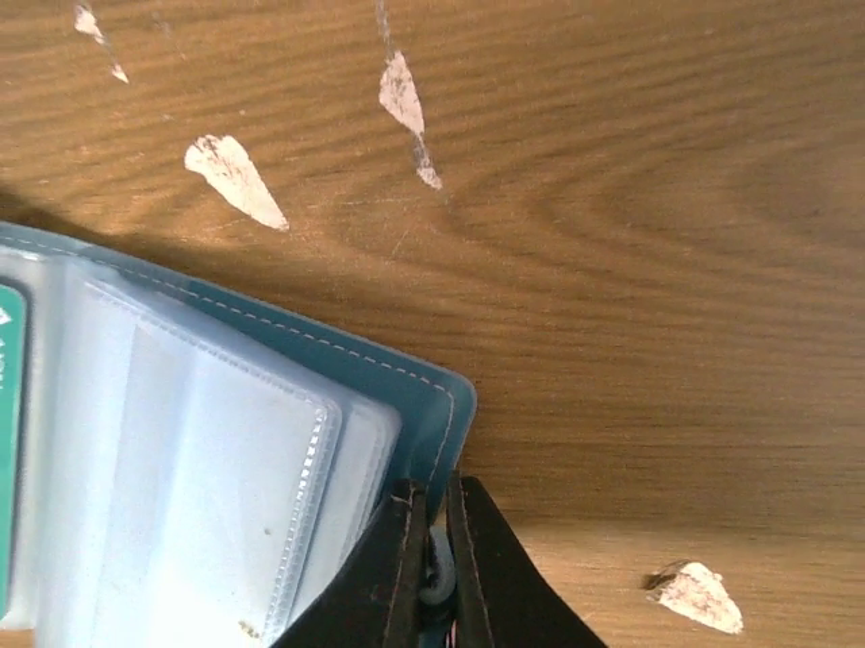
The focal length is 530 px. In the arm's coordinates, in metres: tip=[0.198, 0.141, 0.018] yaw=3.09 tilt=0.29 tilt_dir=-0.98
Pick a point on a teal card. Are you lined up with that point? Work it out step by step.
Teal card: at (14, 304)
Where the gripper would land: (437, 507)
Error right in the picture ≈ -0.075 m
Error up in the picture ≈ 0.037 m
Picture right, in the arm's axes = (cos(yaw), sin(yaw)) = (cos(3.09), sin(3.09)) = (-0.999, 0.052)
Picture up, in the arm's axes = (-sin(yaw), cos(yaw)) = (-0.052, -0.999)
Move = error right × picture right + error up × picture up = -0.075 × (-0.999, 0.052) + 0.037 × (-0.052, -0.999) = (0.073, -0.041) m
New position = tip + move = (0.198, 0.141) + (0.073, -0.041) = (0.271, 0.100) m
Length of the move = √(0.073² + (-0.041)²) = 0.084 m
Lined up (within 0.02 m)? 0.084 ≥ 0.02, so no
